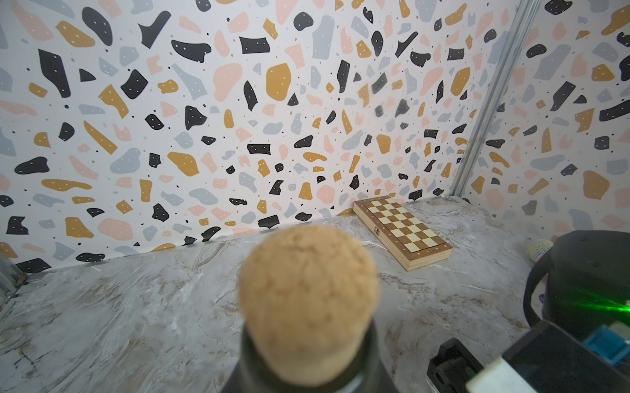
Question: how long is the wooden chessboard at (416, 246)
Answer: Around 24.3 centimeters, longest side.

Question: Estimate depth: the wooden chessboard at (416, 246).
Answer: Approximately 50.4 centimeters.

